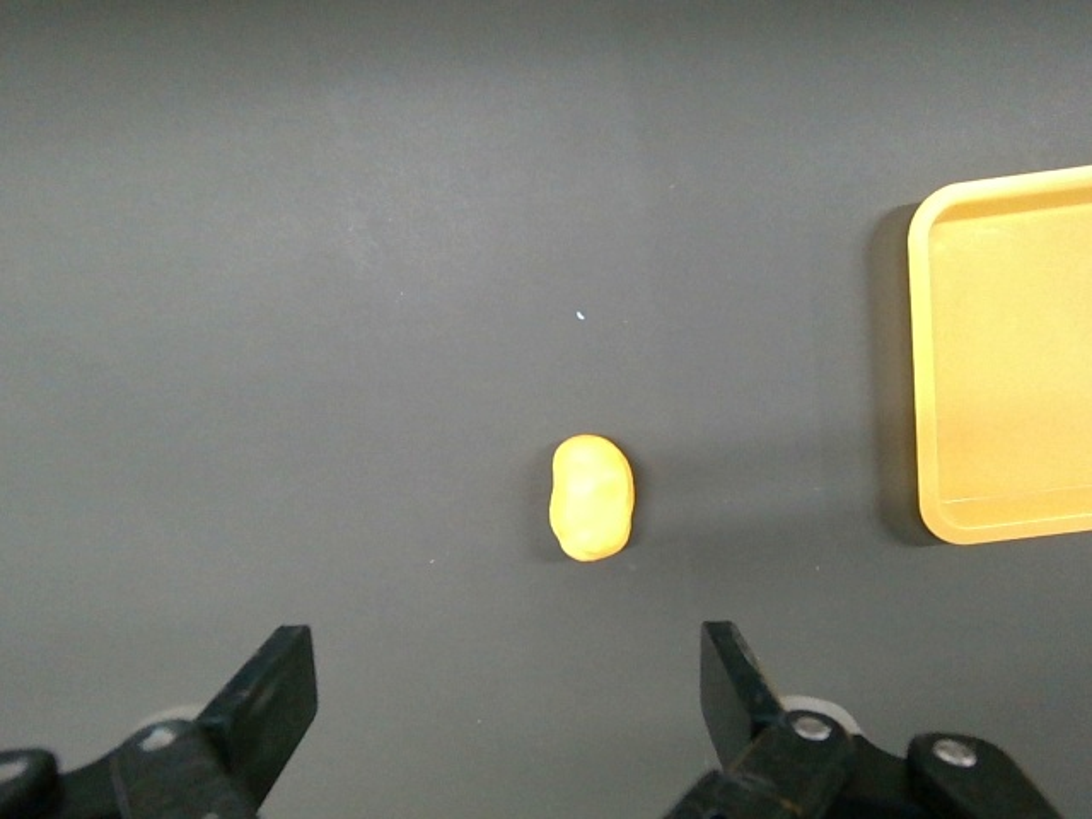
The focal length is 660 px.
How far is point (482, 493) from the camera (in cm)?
52.2
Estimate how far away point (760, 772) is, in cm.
9.2
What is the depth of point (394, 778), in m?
0.560
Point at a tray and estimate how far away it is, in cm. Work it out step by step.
Location: (999, 246)
Endpoints: (999, 180), (999, 540)
Size in pixels = 540 - 180 = 360 px
Actual size ≈ 26.0 cm
Distance from the camera = focal length × actual size / size in pixels = 660 × 26.0 / 360 = 47.7 cm
